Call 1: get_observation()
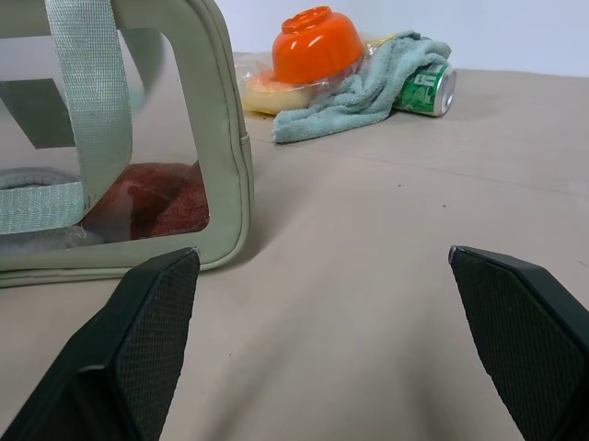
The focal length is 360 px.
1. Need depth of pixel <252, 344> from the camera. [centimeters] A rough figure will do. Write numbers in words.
eighteen centimetres
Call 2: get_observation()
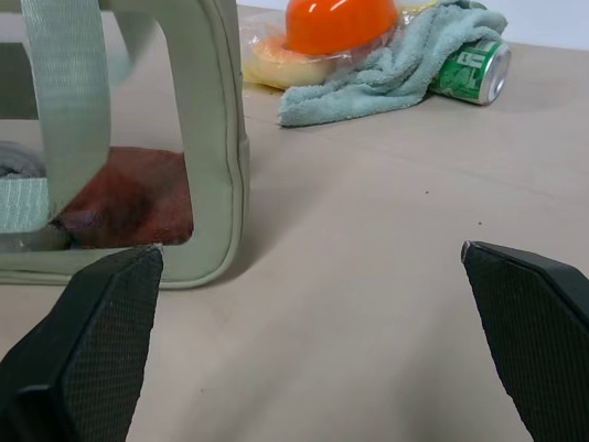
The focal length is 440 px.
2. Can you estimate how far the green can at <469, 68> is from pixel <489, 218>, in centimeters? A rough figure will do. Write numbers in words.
eighteen centimetres
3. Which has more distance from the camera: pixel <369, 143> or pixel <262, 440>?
pixel <369, 143>
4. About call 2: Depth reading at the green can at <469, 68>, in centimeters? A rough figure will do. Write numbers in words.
thirty-eight centimetres
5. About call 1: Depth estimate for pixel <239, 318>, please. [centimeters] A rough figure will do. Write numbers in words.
nineteen centimetres
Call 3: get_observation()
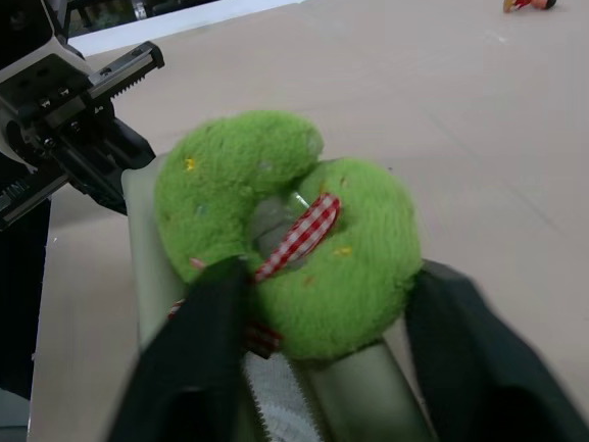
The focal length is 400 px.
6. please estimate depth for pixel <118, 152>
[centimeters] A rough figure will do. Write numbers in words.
eighteen centimetres
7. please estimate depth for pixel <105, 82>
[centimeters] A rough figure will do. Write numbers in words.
nineteen centimetres
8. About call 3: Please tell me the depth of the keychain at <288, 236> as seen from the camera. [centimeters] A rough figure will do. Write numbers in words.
ten centimetres
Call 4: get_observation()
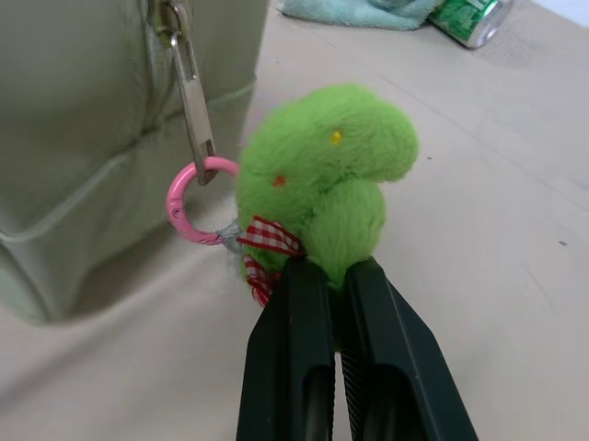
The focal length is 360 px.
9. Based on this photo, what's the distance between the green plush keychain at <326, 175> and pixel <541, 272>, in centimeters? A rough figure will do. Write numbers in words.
twenty centimetres
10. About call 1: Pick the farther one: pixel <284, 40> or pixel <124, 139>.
pixel <284, 40>
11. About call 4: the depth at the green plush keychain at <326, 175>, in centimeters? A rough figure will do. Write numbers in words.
eight centimetres
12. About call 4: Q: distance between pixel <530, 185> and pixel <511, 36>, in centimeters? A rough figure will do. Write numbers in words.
twenty-four centimetres
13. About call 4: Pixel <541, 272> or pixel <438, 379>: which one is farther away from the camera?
pixel <541, 272>
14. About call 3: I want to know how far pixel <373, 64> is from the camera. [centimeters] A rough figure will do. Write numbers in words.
forty-seven centimetres
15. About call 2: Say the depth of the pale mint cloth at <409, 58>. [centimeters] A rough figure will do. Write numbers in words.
thirty-seven centimetres
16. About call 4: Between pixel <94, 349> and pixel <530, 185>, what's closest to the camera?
pixel <94, 349>
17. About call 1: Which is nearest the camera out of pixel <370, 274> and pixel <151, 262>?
pixel <151, 262>
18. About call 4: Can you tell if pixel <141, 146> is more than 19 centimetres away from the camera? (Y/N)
N
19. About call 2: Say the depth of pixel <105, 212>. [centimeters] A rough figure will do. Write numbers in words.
twenty centimetres
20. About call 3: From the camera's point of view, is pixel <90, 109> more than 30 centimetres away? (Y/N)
N
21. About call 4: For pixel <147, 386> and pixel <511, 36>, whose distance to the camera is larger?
pixel <511, 36>
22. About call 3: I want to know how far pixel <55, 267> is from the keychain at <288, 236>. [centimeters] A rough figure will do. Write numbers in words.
thirty centimetres
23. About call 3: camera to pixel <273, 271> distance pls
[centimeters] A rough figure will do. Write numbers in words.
ten centimetres
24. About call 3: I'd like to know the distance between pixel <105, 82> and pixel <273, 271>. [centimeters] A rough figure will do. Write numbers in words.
fourteen centimetres
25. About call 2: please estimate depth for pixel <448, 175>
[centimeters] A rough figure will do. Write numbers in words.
thirty-one centimetres
